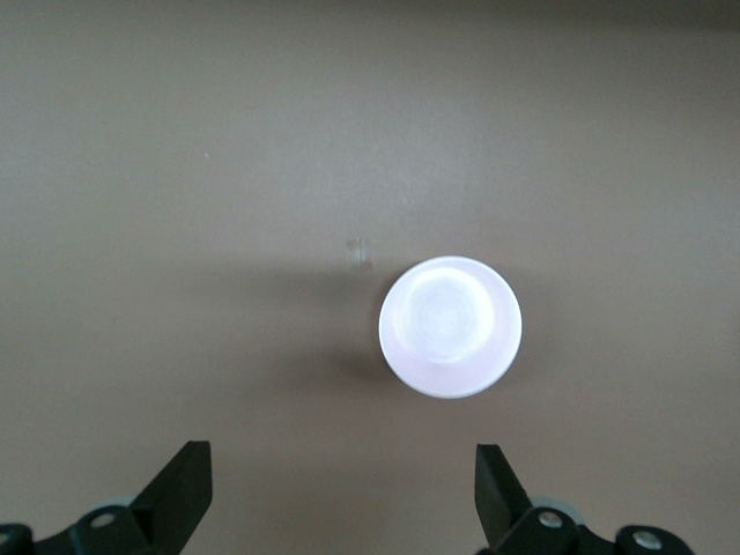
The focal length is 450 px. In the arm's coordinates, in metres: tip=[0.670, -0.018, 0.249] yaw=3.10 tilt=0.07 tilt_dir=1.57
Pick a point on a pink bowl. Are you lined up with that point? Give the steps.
Pink bowl: pixel (450, 326)
Spot straight below the gripper: (361, 306)
Error right in the picture ≈ 0.082 m
Error up in the picture ≈ -0.021 m
Picture right, in the arm's axes = (cos(yaw), sin(yaw)) = (cos(3.10), sin(3.10)) = (-0.999, 0.042)
Picture up, in the arm's axes = (-sin(yaw), cos(yaw)) = (-0.042, -0.999)
Move = error right × picture right + error up × picture up = 0.082 × (-0.999, 0.042) + (-0.021) × (-0.042, -0.999) = (-0.081, 0.024) m
New position = tip + move = (0.670, -0.018) + (-0.081, 0.024) = (0.589, 0.006) m
Length of the move = √((-0.081)² + 0.024²) = 0.084 m
Lined up (within 0.02 m)? 0.084 ≥ 0.02, so no
